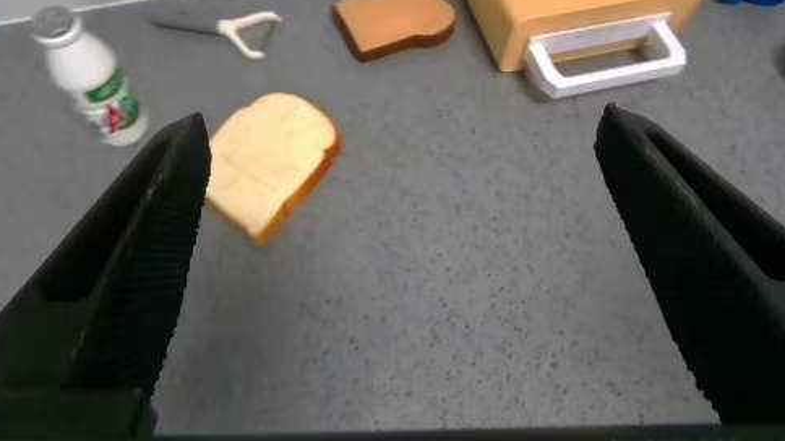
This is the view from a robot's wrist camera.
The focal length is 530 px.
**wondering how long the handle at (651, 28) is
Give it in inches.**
6.0 in.

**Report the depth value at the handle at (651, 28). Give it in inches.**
20.5 in.

